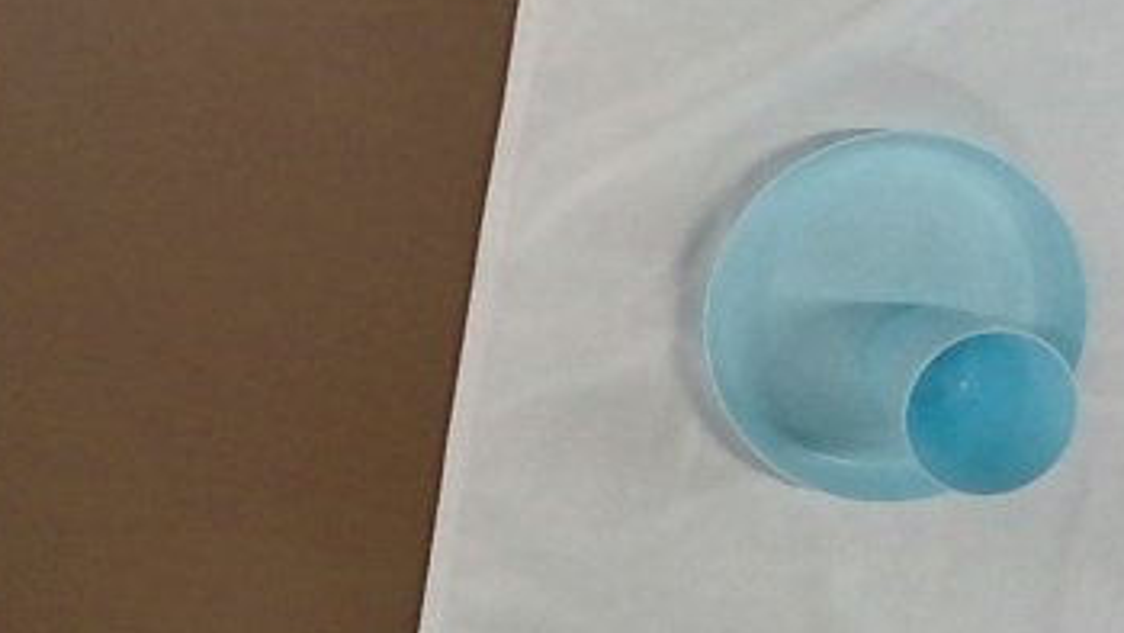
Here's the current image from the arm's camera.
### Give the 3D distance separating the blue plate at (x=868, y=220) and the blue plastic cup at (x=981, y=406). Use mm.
103

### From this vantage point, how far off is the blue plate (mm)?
606

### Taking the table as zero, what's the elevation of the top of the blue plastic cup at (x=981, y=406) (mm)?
91

